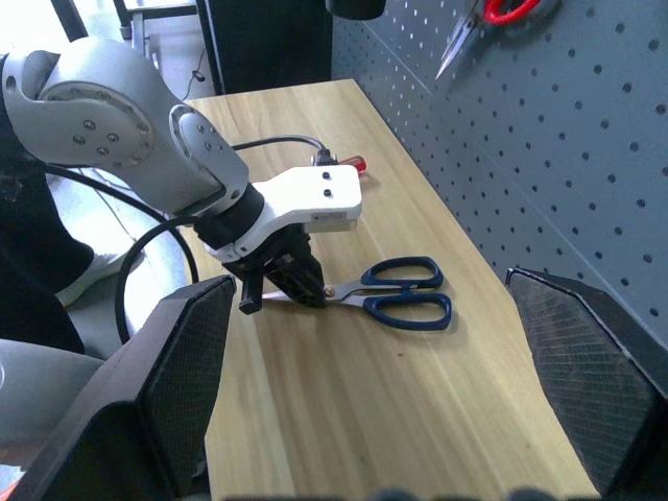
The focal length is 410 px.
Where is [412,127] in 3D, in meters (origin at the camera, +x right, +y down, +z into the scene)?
(0.107, -0.159, 0.524)

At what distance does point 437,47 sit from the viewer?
0.42m

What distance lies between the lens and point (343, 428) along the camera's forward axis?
1.035 feet

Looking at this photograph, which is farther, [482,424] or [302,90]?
[302,90]

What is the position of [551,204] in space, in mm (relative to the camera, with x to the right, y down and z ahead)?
(175, -38, 320)

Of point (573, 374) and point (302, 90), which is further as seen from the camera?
point (302, 90)

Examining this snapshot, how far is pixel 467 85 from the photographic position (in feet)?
1.27

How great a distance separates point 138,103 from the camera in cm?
21.2

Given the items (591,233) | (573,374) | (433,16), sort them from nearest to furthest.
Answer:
(573,374), (591,233), (433,16)

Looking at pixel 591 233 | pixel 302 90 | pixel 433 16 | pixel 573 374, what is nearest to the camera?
pixel 573 374

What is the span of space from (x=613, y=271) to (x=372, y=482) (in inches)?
8.86

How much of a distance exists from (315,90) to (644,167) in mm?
507

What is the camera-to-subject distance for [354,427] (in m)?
0.32

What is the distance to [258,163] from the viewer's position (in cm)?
52.7

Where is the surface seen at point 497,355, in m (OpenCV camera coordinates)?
(0.145, 0.089, 0.354)

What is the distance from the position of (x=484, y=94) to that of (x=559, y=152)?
0.10 metres

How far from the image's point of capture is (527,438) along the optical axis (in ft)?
1.02

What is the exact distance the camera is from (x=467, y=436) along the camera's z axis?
0.31m

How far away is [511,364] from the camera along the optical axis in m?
0.35

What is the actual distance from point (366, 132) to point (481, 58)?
0.24 metres

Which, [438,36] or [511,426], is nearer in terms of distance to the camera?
[511,426]

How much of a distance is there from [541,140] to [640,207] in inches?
3.52

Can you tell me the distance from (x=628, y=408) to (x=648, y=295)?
255 millimetres
